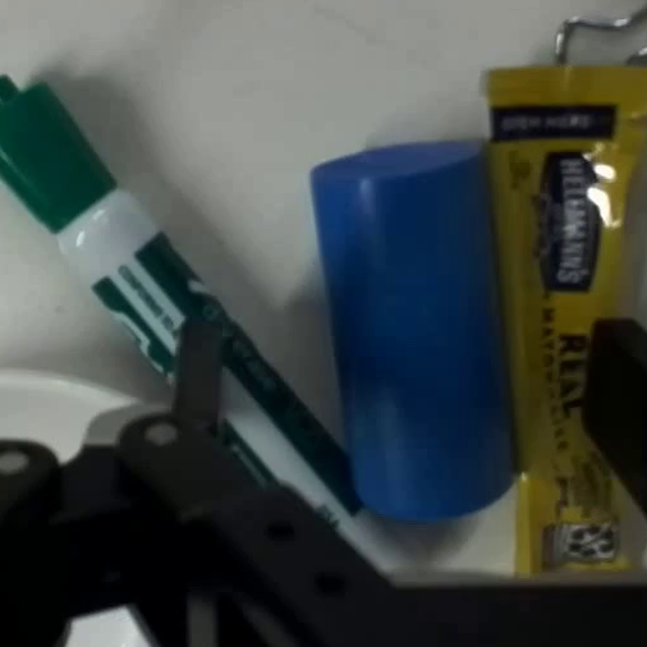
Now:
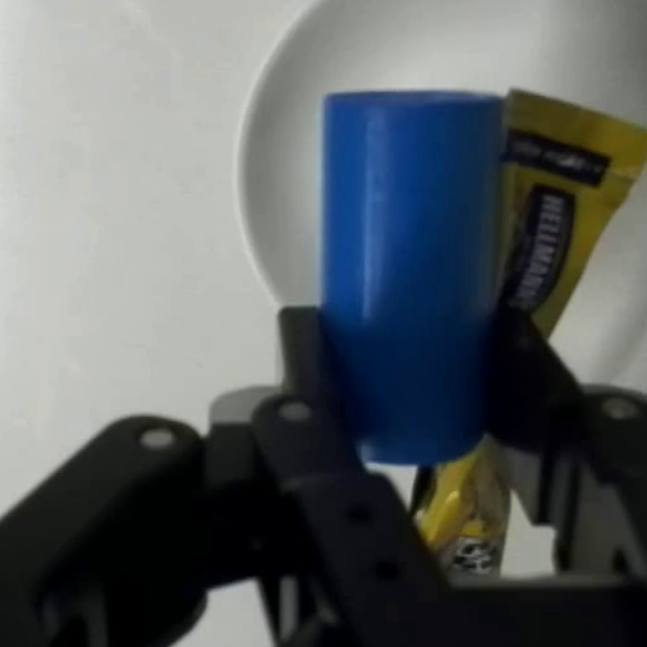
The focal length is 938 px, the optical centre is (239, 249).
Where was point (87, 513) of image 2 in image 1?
on the gripper
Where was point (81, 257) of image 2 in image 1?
out of view
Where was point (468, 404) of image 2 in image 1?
moved
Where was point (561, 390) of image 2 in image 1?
on the gripper
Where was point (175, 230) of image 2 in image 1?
out of view
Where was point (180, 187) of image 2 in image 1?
out of view
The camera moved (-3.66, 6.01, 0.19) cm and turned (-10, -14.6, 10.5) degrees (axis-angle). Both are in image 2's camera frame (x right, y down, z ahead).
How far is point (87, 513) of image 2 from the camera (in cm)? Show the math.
In image 1: it moves with the camera, so can't triangulate
Depth by eye ≈ 10.3 cm
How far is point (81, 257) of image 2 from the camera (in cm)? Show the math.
In image 1: out of view, so can't triangulate
Depth by eye ≈ 26.8 cm
